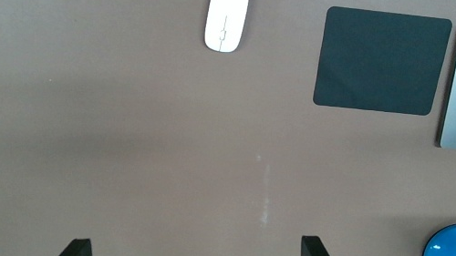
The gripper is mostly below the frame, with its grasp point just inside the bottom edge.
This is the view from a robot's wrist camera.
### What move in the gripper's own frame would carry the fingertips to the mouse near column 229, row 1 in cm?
2.3 centimeters right; 19.7 centimeters up; 40.0 centimeters forward

